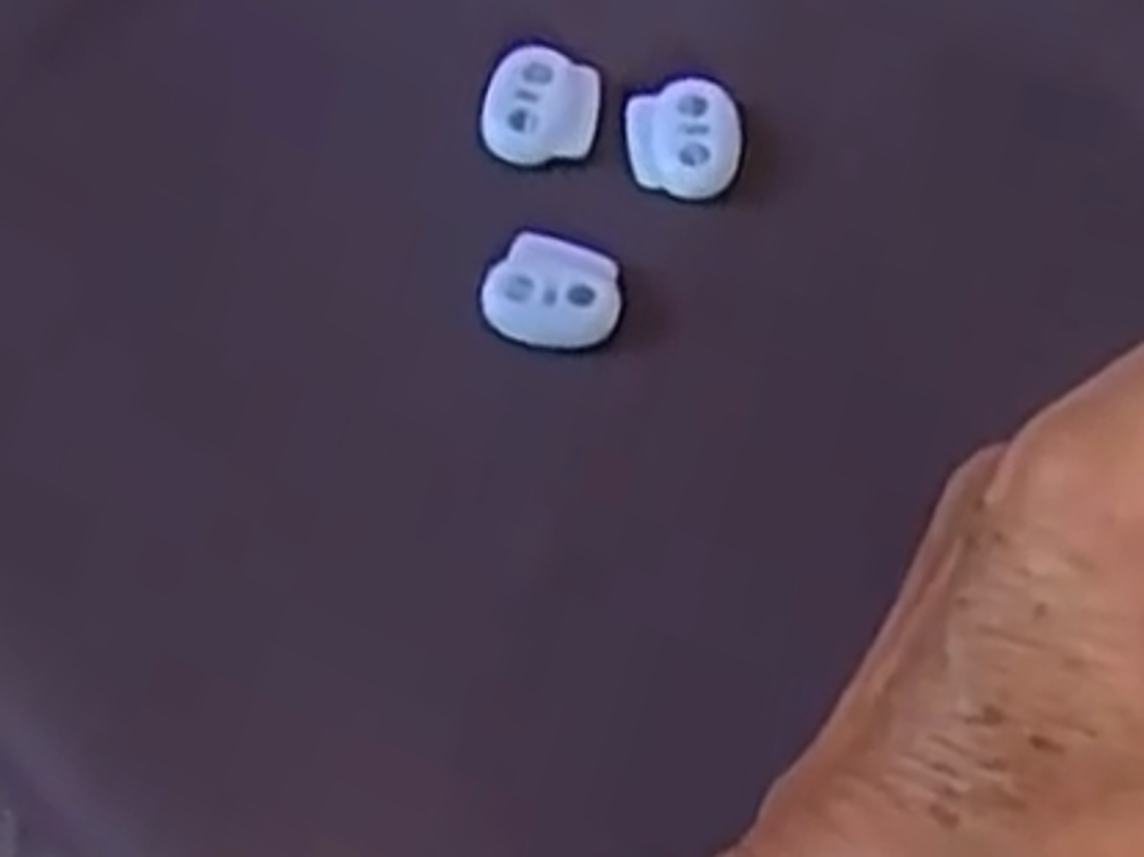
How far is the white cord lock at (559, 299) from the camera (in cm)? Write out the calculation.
Endpoints: (479, 292), (621, 291)
Real size ≈ 2.4 cm
Size in the image = √((621 - 479)² + (292 - 291)²) = 142 px
Focal length ≈ 1930 px
Depth = focal length × real size / size in the image = 1930 × 2.4 / 142 = 32.6 cm
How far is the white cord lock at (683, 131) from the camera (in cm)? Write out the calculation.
Endpoints: (685, 77), (685, 201)
Real size ≈ 2.1 cm
Size in the image = 201 - 77 = 124 px
Depth = focal length × real size / size in the image = 1930 × 2.1 / 124 = 32.7 cm
